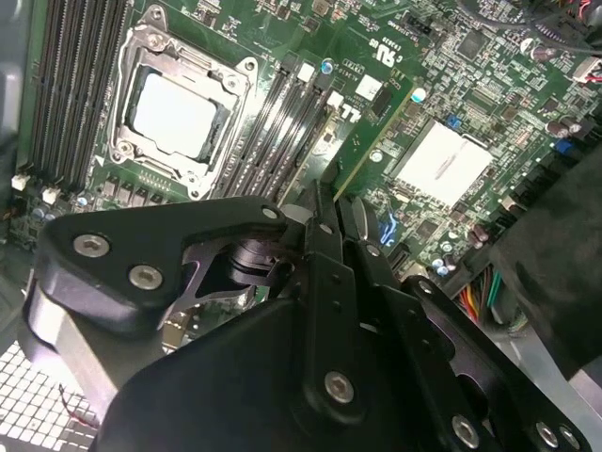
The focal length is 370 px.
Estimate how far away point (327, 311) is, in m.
0.082
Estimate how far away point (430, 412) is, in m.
0.068
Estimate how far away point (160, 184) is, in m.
0.255
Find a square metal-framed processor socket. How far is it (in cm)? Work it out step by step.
Pixel: (174, 117)
Opposite edges: (119, 75), (239, 132)
Size in pixels = √((239 − 119)² + (132 − 75)²) = 133 px
Real size ≈ 7.6 cm
Distance = focal length × real size / size in pixels = 370 × 7.6 / 133 = 21.1 cm
